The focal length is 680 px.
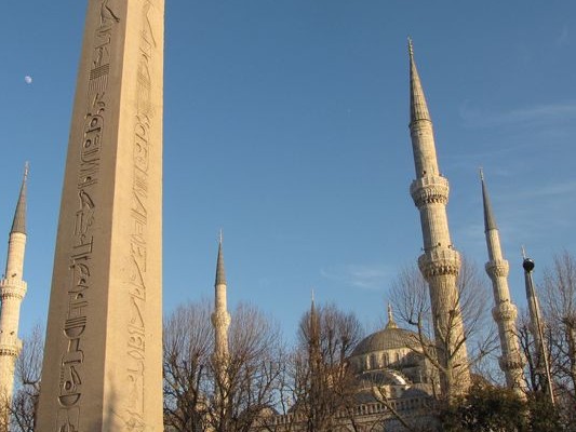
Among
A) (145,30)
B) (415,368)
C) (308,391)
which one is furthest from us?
(415,368)

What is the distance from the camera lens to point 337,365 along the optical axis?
1997 centimetres

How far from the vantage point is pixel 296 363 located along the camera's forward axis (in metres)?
20.5

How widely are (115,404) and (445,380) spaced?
1573 cm

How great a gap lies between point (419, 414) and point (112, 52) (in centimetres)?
1878

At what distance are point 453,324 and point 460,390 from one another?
6.19 feet

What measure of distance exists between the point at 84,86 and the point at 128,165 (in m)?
1.06

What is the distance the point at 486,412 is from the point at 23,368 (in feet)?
51.7

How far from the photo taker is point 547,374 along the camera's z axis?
1379 centimetres

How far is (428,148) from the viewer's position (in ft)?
97.4

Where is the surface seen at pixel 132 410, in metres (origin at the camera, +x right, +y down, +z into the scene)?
(-1.11, 1.39, 4.85)

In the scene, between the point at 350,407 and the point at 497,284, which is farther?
the point at 497,284

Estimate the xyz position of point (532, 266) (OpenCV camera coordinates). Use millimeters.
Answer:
(4471, 920, 12608)

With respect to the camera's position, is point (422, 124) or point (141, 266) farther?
point (422, 124)

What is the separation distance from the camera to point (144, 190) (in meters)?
5.74

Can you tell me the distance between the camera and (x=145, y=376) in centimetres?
508

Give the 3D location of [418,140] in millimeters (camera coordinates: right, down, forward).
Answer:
(5678, -3265, 29828)

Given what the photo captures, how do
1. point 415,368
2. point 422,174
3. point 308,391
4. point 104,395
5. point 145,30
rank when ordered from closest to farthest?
point 104,395
point 145,30
point 308,391
point 422,174
point 415,368

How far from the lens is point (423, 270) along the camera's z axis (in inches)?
1034

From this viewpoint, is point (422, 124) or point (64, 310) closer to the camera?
point (64, 310)

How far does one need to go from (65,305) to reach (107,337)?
545 millimetres

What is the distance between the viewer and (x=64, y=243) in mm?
5417

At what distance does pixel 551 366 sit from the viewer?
17.8m
